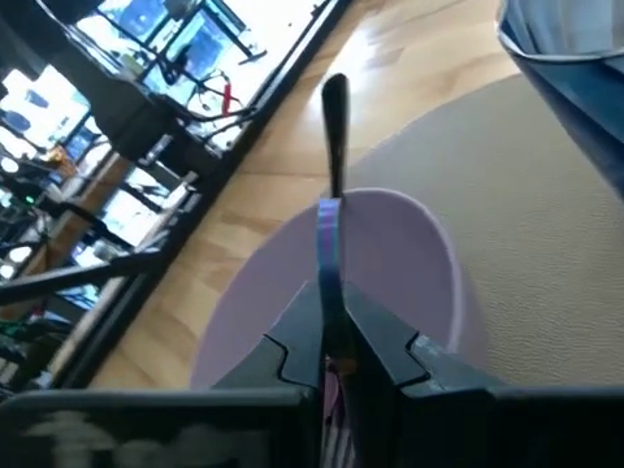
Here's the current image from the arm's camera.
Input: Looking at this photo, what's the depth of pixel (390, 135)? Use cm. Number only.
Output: 35.8
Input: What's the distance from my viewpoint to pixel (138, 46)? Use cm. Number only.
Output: 392.5
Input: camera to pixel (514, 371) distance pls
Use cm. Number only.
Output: 18.7
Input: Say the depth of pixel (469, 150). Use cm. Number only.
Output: 28.4
